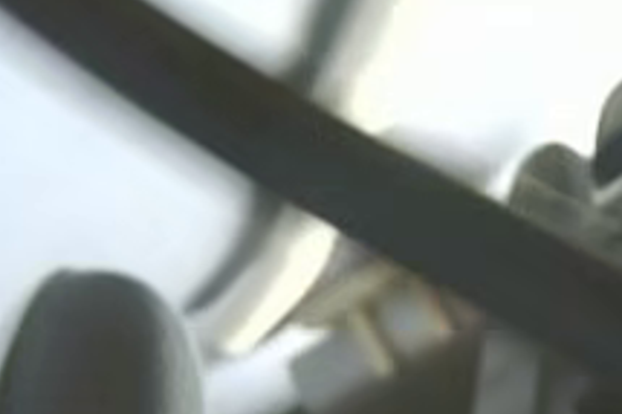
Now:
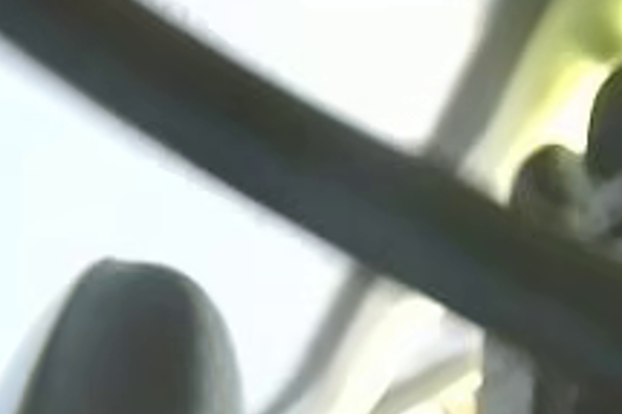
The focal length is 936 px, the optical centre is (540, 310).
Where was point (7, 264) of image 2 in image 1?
out of view
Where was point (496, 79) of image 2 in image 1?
out of view
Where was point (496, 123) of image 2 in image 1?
out of view
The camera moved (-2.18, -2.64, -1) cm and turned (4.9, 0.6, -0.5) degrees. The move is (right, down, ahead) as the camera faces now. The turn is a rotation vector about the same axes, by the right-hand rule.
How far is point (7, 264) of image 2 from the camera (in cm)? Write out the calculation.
In image 1: out of view, so can't triangulate
Estimated depth ≈ 19.6 cm
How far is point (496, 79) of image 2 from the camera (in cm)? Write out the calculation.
In image 1: out of view, so can't triangulate
Estimated depth ≈ 21.2 cm
